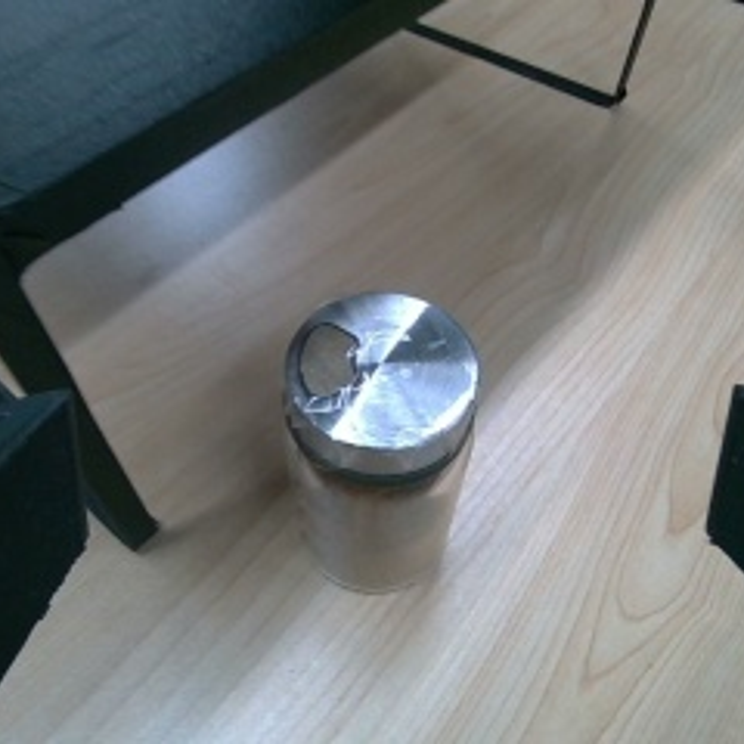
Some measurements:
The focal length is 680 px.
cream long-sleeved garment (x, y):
not in frame
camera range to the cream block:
no cream block in this image
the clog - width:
clog not visible
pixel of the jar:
(379, 451)
